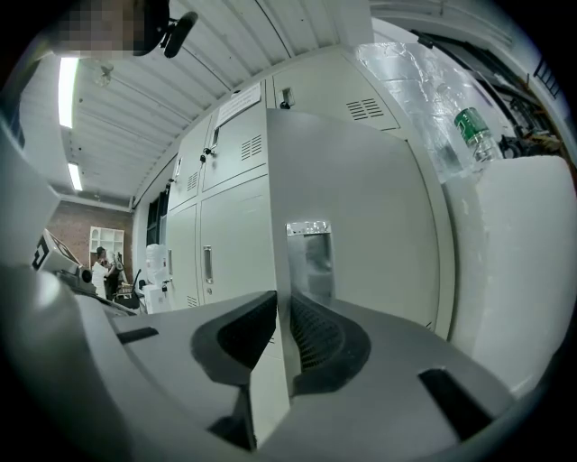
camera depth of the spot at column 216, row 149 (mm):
406
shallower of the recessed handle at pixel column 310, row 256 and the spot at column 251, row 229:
recessed handle at pixel column 310, row 256
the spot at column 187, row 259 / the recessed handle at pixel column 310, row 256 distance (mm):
472
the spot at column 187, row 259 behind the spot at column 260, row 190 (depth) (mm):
105
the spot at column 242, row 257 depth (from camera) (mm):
301
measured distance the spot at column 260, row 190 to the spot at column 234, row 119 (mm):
337
